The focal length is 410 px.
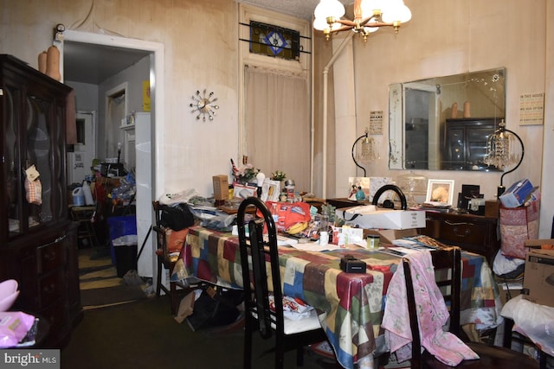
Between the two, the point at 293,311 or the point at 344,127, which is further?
the point at 344,127

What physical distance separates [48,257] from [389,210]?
2.32 metres

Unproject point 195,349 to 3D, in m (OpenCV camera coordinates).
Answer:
(-0.58, 1.17, 2.93)

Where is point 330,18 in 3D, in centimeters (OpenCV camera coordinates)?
(36, -112, 277)

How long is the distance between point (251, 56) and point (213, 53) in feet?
1.72

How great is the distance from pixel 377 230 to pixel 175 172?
7.83ft

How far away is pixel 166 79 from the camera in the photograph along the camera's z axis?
4.20 metres

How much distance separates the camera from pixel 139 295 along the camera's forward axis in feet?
13.6

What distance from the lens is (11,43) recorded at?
3.44 m

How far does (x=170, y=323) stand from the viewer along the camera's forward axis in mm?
3406

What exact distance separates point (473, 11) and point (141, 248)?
13.2 feet

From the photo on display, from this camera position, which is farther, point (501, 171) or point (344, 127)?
point (344, 127)

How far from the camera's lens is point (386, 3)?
2652mm

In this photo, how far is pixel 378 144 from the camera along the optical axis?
4.67 meters

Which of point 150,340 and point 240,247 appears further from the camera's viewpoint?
point 150,340

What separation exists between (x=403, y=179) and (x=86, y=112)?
234 inches

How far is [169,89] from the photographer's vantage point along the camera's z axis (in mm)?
4207

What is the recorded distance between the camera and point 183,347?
2959 millimetres

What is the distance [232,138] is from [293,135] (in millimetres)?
925

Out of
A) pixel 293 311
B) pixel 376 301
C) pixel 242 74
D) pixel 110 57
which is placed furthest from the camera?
pixel 110 57

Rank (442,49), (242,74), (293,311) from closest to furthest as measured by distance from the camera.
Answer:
(293,311) → (442,49) → (242,74)

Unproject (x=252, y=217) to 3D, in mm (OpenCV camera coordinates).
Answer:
(-197, 263, 3301)

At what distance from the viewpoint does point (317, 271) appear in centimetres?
200
